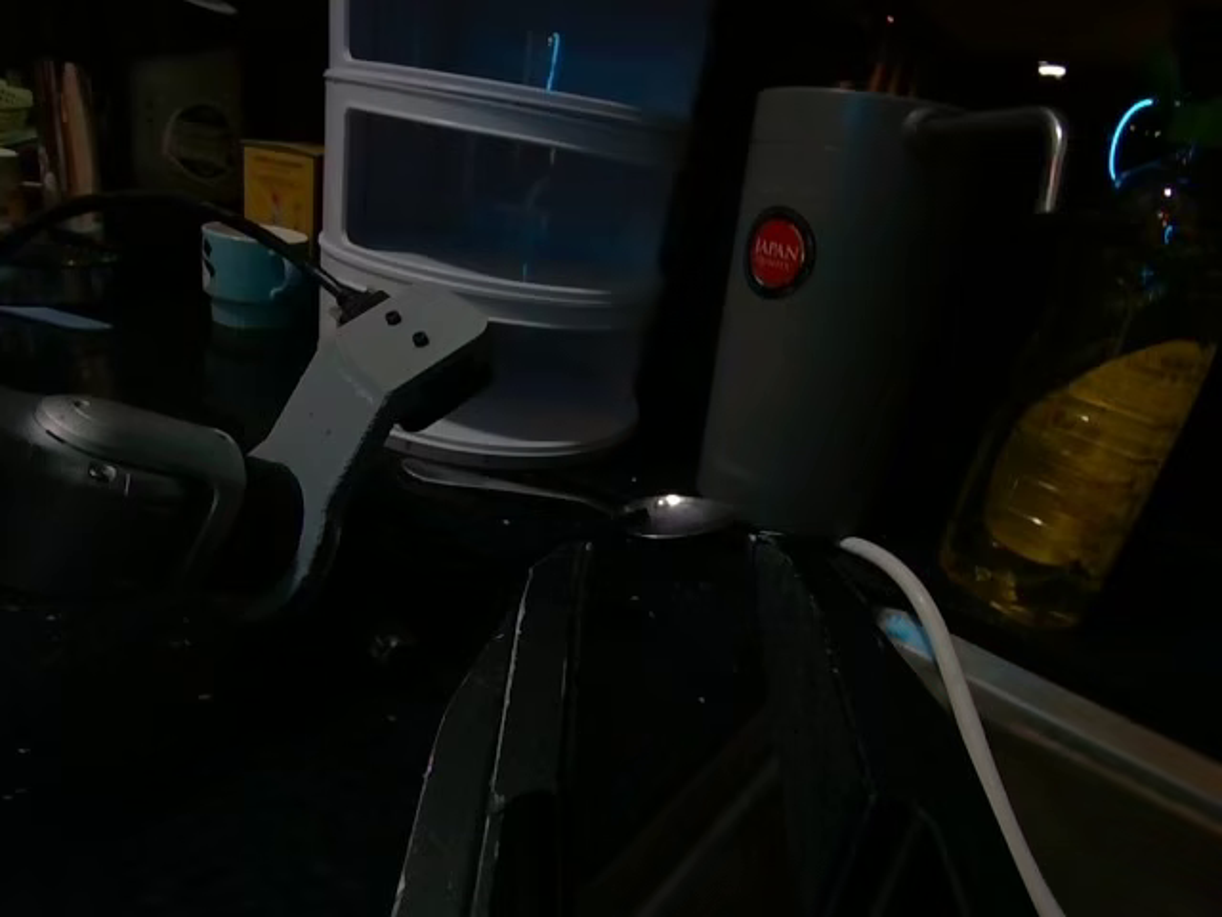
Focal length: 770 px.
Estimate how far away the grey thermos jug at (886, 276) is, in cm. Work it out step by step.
Real size ≈ 22.6 cm
Edges: (848, 531), (913, 101)
Size in the image = √((913 − 848)² + (531 − 101)²) = 435 px
Distance = focal length × real size / size in the image = 770 × 22.6 / 435 = 40.0 cm
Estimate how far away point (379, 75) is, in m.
0.403
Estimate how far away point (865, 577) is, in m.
0.429
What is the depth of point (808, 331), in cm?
39.7
